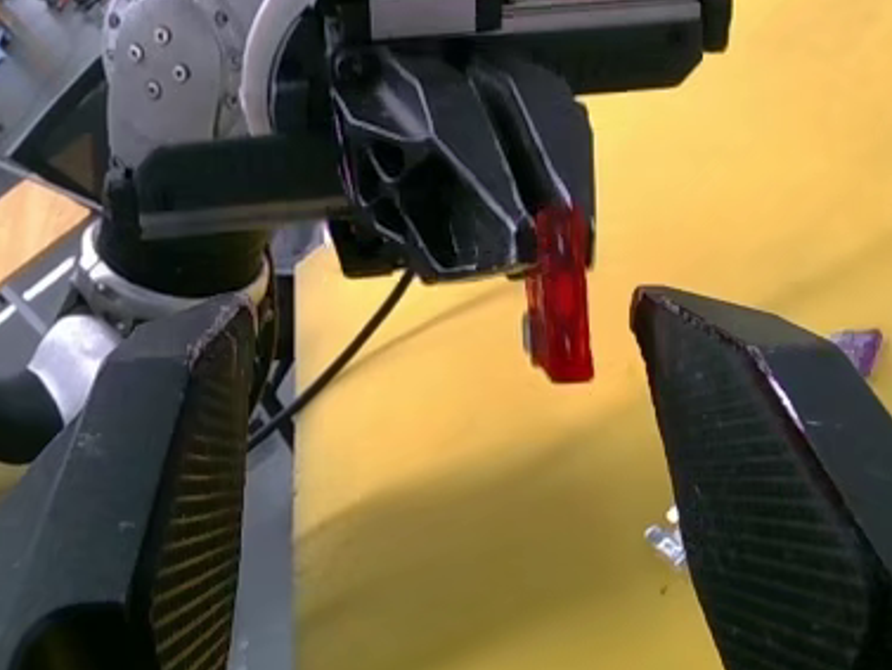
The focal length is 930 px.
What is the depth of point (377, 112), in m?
0.145
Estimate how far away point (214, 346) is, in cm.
8.1
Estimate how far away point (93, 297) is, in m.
0.332
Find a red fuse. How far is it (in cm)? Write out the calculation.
Location: (554, 230)
Edge pixels: (554, 209), (560, 382)
Apparent size = √((560 - 554)² + (382 - 209)²) = 173 px
Physical size ≈ 1.9 cm
Distance from the camera = focal length × physical size / apparent size = 930 × 1.9 / 173 = 10.2 cm
